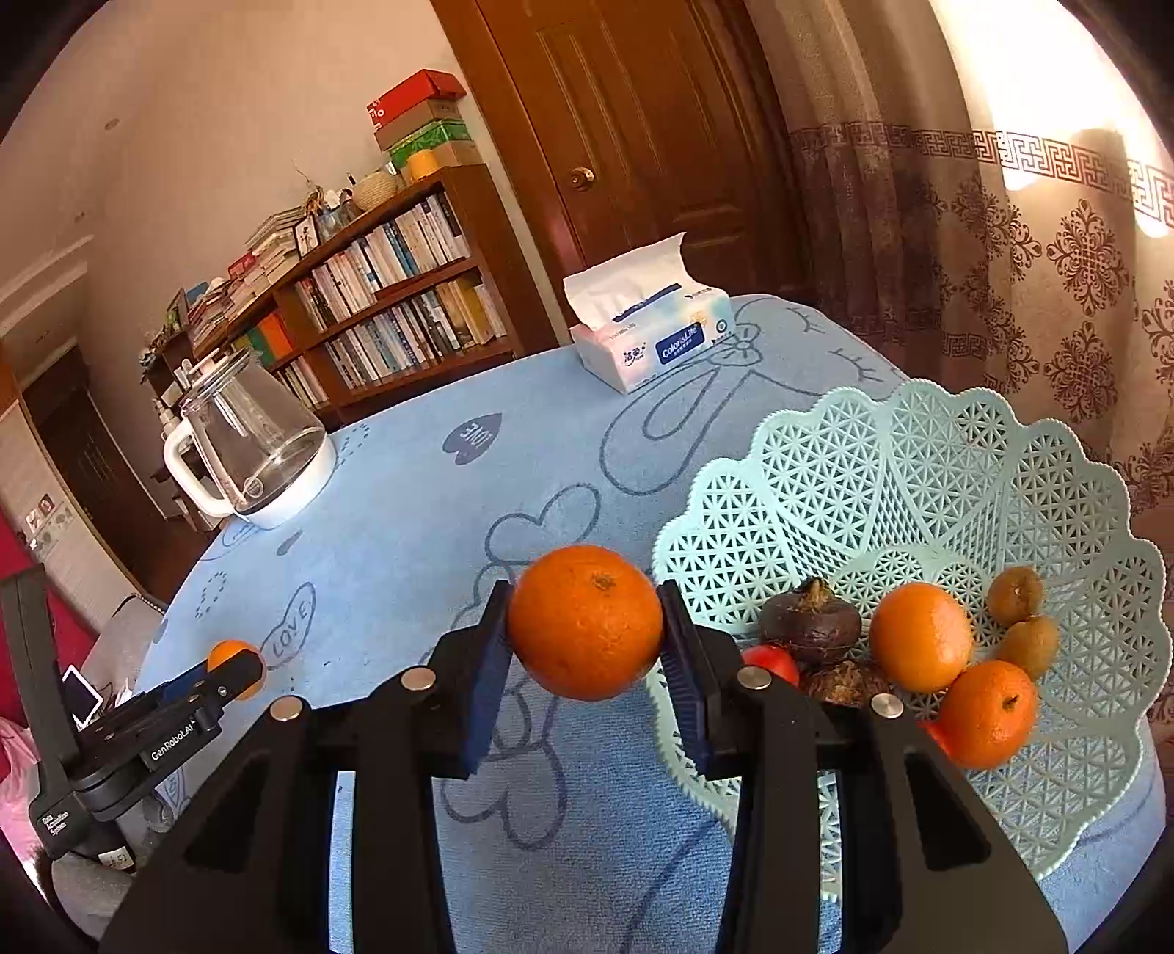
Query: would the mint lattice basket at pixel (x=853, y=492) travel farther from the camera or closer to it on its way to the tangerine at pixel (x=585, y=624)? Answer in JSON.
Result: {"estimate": "closer"}
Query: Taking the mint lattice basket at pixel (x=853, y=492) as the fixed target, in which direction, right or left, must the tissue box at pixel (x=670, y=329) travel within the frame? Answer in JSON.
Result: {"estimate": "right"}
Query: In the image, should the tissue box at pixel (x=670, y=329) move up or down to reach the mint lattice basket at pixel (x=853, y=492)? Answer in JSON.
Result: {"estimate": "down"}
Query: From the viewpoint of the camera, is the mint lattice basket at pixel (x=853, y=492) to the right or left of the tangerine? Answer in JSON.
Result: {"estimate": "right"}
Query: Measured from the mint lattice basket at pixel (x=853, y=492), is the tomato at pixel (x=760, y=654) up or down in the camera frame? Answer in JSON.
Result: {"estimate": "down"}
